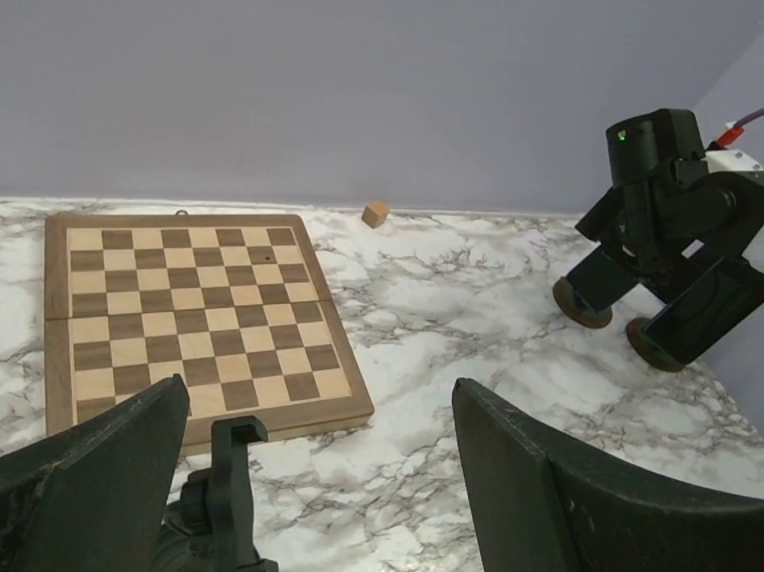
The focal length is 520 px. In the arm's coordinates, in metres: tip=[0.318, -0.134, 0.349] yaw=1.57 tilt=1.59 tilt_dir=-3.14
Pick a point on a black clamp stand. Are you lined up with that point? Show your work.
Black clamp stand: at (206, 530)
Spot straight below the gripper: (248, 540)
Offset right in the image ≈ -0.020 m
Offset up in the image ≈ 0.005 m
Image right, in the arm's axes = (cos(yaw), sin(yaw)) = (cos(1.57), sin(1.57)) = (0.001, 1.000)
Image up, in the arm's axes = (-sin(yaw), cos(yaw)) = (-1.000, 0.001)
Move = offset right * image right + offset up * image up = -0.020 * (0.001, 1.000) + 0.005 * (-1.000, 0.001) = (-0.005, -0.020) m
Goal = tip + move = (0.318, -0.134) + (-0.005, -0.020) = (0.313, -0.154) m
Length of the move = sqrt((-0.005)^2 + (-0.020)^2) = 0.021 m
Lined up (within 0.02 m)? 0.021 >= 0.02, so no
